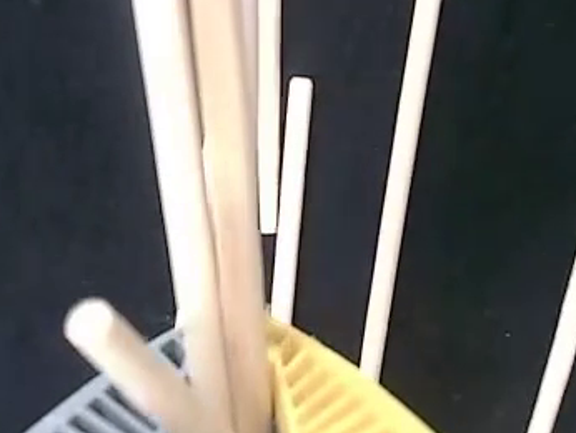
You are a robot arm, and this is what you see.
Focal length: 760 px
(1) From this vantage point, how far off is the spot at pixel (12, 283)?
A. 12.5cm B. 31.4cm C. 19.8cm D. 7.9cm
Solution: C.
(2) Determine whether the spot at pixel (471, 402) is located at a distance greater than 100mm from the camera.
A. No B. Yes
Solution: B.
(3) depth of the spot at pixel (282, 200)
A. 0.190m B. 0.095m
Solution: A.
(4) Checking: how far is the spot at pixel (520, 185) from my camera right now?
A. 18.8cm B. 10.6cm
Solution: A.
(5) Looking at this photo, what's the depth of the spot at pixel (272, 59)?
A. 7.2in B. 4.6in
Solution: A.
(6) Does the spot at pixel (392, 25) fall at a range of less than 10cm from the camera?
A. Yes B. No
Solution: B.
